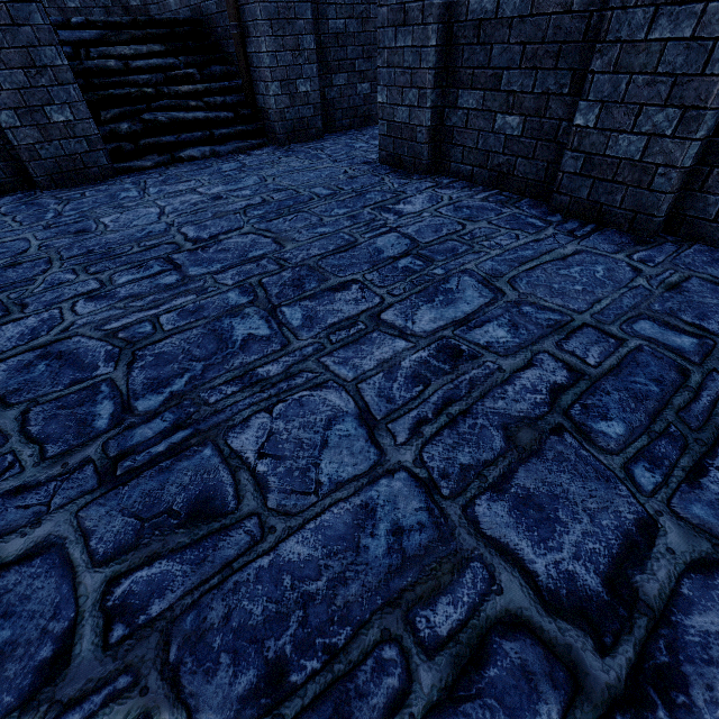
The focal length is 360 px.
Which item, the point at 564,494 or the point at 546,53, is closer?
the point at 564,494

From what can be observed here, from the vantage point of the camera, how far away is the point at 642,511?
54.6 inches

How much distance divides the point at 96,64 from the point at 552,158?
7456mm

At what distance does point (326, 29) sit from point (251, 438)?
7.72 metres

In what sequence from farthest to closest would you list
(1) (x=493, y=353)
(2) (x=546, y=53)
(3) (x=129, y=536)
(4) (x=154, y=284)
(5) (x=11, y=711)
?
(2) (x=546, y=53) → (4) (x=154, y=284) → (1) (x=493, y=353) → (3) (x=129, y=536) → (5) (x=11, y=711)

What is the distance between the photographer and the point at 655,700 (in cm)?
100

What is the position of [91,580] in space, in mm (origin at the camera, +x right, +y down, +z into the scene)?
(-958, 789, 1285)

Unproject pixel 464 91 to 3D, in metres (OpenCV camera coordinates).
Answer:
(1.20, -3.05, 4.09)

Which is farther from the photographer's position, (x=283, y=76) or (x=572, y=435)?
(x=283, y=76)

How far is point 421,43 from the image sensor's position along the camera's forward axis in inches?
159

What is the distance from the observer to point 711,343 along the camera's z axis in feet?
6.86

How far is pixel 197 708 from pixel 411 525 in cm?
83

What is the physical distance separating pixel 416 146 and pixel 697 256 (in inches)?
131

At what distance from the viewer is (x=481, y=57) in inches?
149

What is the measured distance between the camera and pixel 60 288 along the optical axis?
2908 millimetres

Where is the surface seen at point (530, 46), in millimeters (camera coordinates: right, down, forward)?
(1620, -2958, 3398)

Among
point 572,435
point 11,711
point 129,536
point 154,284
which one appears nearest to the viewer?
point 11,711

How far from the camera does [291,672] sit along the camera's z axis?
108 centimetres

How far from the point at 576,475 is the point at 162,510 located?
1.72m

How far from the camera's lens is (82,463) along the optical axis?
1.65 metres

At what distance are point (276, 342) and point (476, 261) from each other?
1786mm

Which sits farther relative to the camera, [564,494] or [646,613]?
[564,494]

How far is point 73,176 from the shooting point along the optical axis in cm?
511
